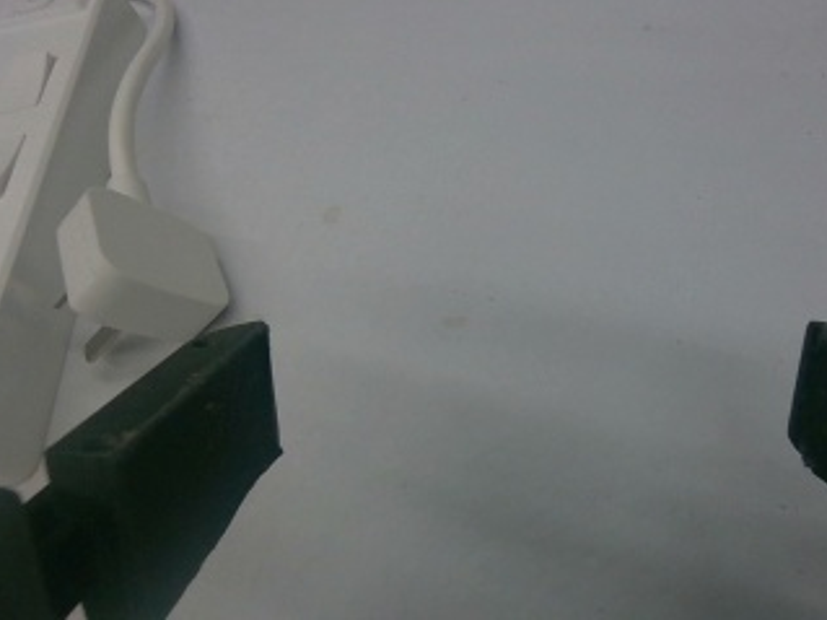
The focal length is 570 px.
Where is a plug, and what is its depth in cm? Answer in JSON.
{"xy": [146, 281], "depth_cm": 13.5}
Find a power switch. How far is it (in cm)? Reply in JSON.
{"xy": [32, 68], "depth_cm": 20.1}
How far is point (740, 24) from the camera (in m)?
0.206
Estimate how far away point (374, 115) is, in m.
0.203
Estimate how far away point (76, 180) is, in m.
0.184
